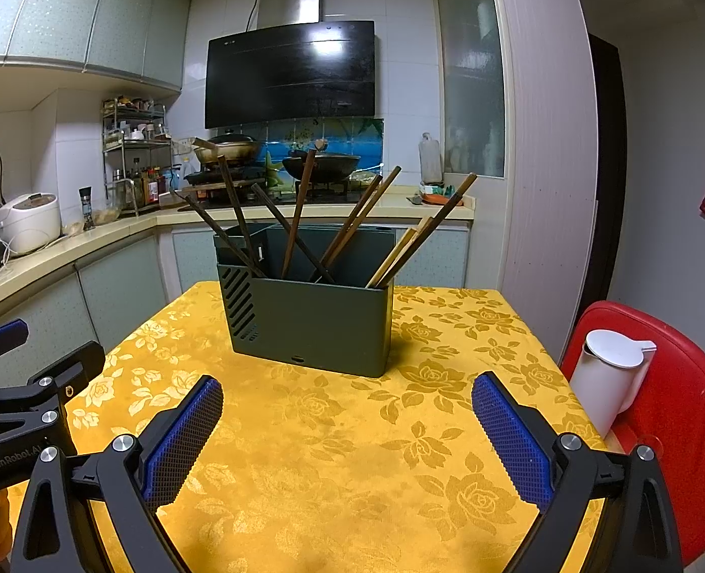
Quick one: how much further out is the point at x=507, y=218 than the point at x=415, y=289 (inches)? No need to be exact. about 5in
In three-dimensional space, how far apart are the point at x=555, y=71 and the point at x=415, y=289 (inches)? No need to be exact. about 29in
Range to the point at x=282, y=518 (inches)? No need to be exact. about 7in
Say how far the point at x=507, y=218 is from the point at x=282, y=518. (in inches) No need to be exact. about 31in
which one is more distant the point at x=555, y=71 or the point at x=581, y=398 the point at x=555, y=71
